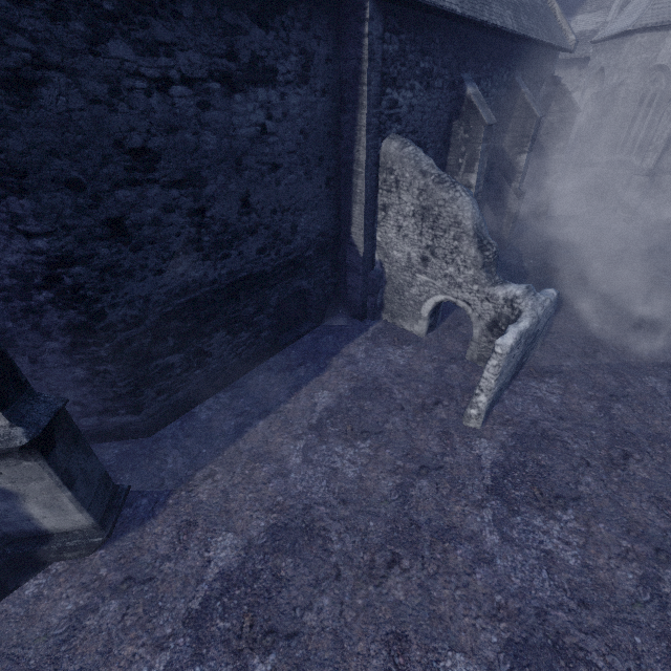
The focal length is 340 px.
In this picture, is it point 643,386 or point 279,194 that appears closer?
point 279,194

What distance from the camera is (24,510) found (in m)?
4.33

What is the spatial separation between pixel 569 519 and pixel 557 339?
5254 mm

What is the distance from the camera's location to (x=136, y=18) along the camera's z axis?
4.27 meters

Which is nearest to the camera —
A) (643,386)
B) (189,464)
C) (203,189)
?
(203,189)

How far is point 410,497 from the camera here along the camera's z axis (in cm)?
549

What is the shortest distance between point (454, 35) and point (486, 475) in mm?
10170

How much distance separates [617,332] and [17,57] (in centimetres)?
1277

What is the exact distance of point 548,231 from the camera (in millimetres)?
16234

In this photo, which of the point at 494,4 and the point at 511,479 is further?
the point at 494,4

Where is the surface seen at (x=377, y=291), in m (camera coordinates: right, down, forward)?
(1.19, -1.22, 9.43)

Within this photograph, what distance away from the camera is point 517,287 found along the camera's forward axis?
7.21m

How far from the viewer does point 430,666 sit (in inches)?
151

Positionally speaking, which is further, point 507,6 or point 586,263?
point 586,263

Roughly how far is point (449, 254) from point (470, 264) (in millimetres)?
542

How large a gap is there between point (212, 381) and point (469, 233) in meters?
6.35

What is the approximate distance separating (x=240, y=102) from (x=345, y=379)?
226 inches

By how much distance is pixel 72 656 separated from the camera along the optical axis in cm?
399

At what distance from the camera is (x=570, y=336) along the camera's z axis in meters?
9.08

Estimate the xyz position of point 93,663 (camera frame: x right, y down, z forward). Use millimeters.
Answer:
(-2836, 3845, 3938)

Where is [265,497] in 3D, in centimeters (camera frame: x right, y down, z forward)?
(-115, 268, 555)

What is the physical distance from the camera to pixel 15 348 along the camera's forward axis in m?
5.18

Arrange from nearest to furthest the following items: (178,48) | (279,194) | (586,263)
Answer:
1. (178,48)
2. (279,194)
3. (586,263)
